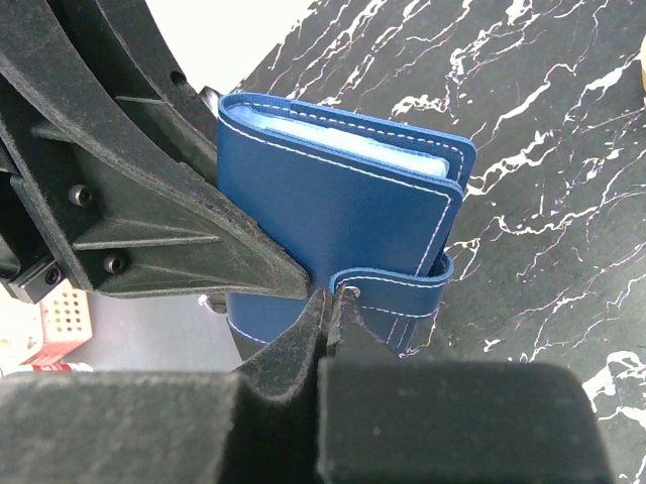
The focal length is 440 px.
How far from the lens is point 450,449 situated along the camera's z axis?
29 mm

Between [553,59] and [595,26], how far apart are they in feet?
0.135

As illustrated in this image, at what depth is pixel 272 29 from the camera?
646mm

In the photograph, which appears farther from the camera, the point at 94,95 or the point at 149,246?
the point at 149,246

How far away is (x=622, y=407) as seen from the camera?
29.5 cm

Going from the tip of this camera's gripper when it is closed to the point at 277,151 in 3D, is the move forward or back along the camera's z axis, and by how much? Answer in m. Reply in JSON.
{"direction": "back", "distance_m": 0.025}

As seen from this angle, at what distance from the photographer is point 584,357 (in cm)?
31.6

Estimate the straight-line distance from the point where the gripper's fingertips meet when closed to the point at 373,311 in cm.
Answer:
1.5

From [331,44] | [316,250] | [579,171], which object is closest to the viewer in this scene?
[316,250]

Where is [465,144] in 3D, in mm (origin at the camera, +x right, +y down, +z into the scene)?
(42, -28, 125)

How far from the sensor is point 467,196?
404mm

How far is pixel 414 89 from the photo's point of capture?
18.49 inches

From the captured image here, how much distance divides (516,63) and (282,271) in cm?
36.9

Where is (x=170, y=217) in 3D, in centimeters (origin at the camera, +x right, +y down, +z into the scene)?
(-5.0, -0.8, 14.8)

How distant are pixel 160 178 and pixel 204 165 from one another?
22 millimetres

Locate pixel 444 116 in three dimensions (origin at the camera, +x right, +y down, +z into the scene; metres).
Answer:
(0.125, -0.128, 0.439)

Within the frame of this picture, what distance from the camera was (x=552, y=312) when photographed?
337 mm

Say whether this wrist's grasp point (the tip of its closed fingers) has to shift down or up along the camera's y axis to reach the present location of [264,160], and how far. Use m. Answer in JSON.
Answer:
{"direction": "up", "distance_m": 0.043}

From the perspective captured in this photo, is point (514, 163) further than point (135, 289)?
Yes

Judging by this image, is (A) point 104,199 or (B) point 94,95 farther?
(A) point 104,199

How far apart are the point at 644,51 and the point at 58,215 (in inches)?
14.88

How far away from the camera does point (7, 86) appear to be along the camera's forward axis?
0.119 m

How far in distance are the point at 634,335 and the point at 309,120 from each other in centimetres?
30.6

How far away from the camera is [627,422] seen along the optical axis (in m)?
0.291

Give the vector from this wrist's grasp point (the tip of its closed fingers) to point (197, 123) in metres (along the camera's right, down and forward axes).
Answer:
(-0.046, -0.059, 0.003)

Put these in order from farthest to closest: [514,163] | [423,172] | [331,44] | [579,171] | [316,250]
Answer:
[331,44]
[514,163]
[579,171]
[316,250]
[423,172]

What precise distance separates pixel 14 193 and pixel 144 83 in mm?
53
